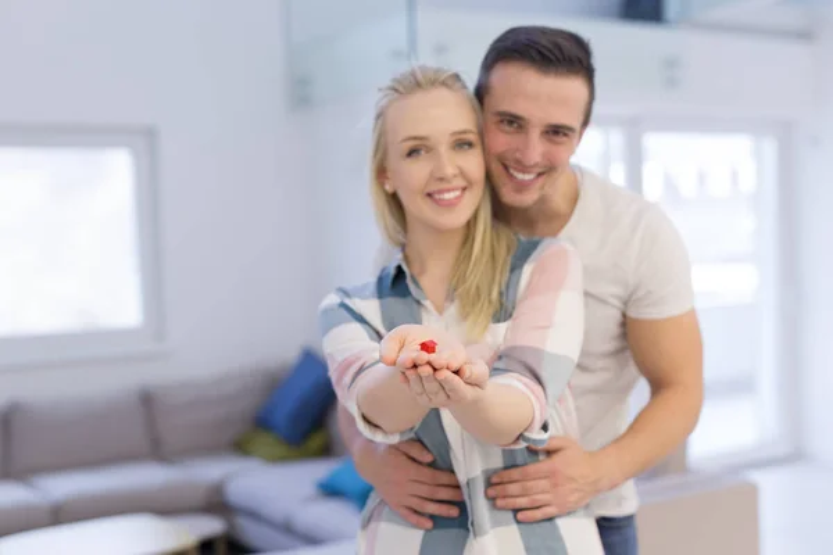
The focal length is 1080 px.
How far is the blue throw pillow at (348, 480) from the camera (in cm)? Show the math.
Opposite edges: (331, 469), (362, 508)
True size: about 20.9 cm
Apparent size = sqrt((362 - 331)^2 + (508 - 469)^2) = 50 px
Distance from the camera = focal length * true size / apparent size = 1080 * 20.9 / 50 = 451.4 cm
